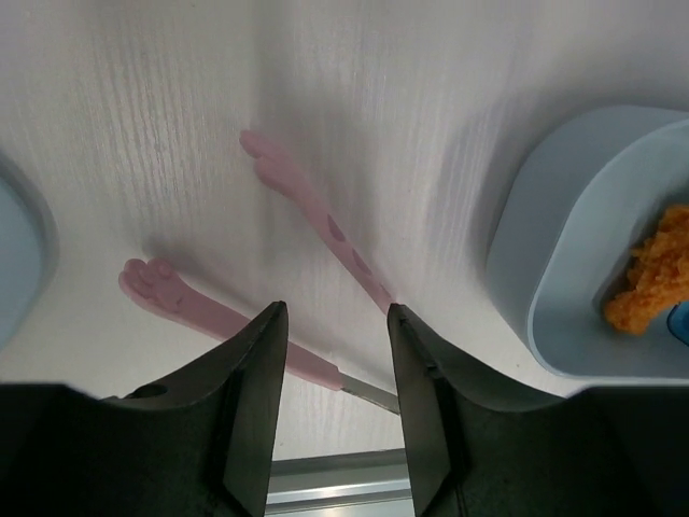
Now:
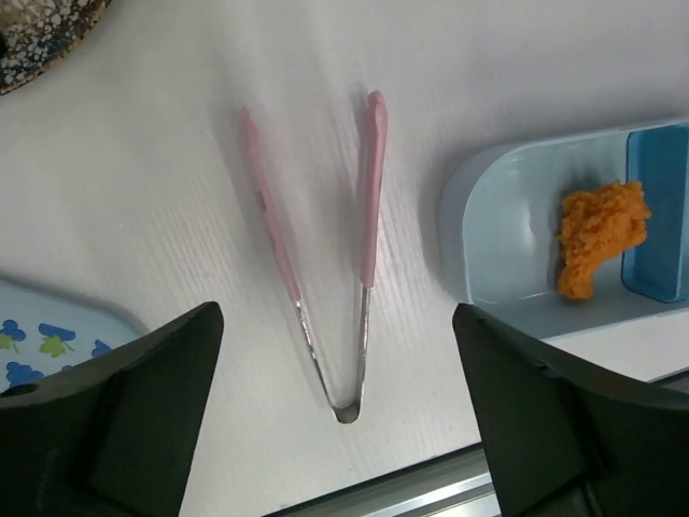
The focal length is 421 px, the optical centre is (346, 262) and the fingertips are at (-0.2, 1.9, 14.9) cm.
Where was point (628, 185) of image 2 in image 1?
out of view
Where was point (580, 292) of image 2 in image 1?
[634, 326]
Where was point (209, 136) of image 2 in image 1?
out of view
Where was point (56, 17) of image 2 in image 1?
out of view
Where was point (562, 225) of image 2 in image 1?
[653, 240]
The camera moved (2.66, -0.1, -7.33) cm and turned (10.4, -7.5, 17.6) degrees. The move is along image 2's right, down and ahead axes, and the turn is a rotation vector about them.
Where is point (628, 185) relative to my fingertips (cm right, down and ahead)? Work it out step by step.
Match in image 1: out of view, so can't triangulate
Depth by eye ≈ 21.4 cm
Right of the camera ≈ 14.5 cm
Down from the camera ≈ -4.0 cm
From the fingertips = (right, down, depth) - fingertips = (14.5, -4.0, 21.4) - (-0.2, 1.9, 14.9) = (14.7, -5.9, 6.5) cm
Is that point where the fingertips would close? no
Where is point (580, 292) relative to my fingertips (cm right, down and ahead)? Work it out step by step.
Match in image 1: (634, 326)
Lens distortion: small
Corrected for the turn = (634, 326) rotated by (-10.4, 7.5, -17.6) degrees = (752, 304)
Parallax in x = 752 - 580 = 172 px
Pixels from centre = 752 - 346 = 406 px
Depth = (focal length × move right - pixels from centre × move ahead) / parallax = (421 × 2.66 - 406 × (-7.33)) / 172 = (1119.86 - (-2975.98)) / 172 = 4095.84 / 172 = 23.8 cm
Right of the camera ≈ 13.4 cm
Down from the camera ≈ 1.7 cm
From the fingertips = (right, down, depth) - fingertips = (13.4, 1.7, 23.8) - (-0.2, 1.9, 14.9) = (13.6, -0.2, 8.9) cm
Is that point where the fingertips would close? no
